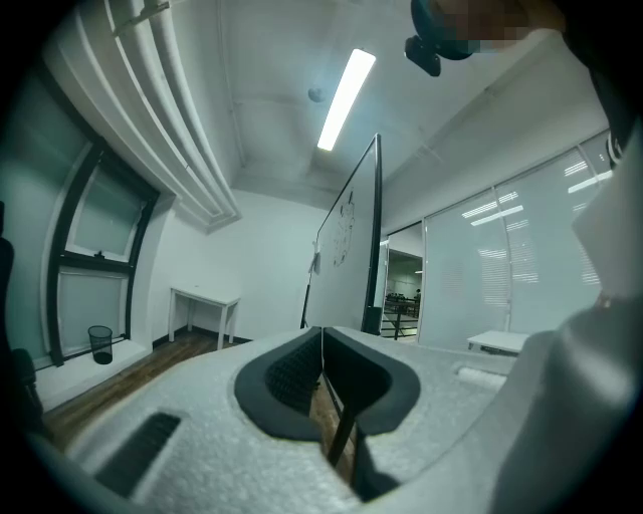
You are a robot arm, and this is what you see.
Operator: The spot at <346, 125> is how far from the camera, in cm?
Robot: Approximately 183.8 cm.
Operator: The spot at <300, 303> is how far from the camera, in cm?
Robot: Approximately 238.7 cm.
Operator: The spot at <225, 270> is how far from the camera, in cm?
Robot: Approximately 219.2 cm.
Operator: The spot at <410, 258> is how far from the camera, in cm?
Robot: Approximately 313.4 cm.
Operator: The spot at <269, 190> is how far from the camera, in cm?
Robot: Approximately 262.4 cm.
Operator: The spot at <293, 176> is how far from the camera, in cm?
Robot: Approximately 278.4 cm.
